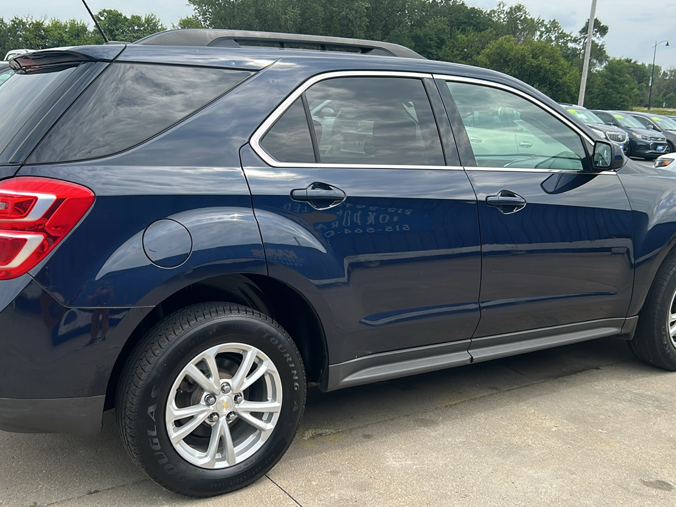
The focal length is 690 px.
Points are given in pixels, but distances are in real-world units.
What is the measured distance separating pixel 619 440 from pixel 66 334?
253cm

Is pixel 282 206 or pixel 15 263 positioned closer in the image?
pixel 15 263

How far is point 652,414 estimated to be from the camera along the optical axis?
3642 mm

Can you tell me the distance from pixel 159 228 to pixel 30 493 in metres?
1.18

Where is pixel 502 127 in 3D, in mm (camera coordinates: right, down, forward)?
(851, -651, 3600)

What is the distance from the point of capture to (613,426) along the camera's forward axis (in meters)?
3.47

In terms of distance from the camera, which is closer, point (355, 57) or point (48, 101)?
point (48, 101)

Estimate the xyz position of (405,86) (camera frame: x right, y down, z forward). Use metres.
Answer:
(0.31, -0.78, 3.25)

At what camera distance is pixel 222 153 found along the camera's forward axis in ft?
8.69

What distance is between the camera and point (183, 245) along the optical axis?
8.06 feet

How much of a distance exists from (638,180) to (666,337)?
3.16 ft

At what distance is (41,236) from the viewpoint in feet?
7.45

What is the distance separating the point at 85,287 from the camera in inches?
91.1

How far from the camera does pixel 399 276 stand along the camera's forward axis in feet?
9.88

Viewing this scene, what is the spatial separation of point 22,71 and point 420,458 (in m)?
2.41

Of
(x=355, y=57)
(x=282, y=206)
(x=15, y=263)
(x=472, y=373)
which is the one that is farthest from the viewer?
(x=472, y=373)

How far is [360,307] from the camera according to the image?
9.60ft

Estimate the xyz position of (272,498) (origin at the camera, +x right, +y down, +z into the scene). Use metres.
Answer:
(-0.25, 0.96, 2.70)

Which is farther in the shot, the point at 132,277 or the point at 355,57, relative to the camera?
the point at 355,57

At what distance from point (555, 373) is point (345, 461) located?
5.83 feet

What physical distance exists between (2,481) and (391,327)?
1.71m

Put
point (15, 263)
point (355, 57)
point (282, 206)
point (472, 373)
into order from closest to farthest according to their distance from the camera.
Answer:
point (15, 263), point (282, 206), point (355, 57), point (472, 373)

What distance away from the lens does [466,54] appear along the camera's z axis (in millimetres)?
76143
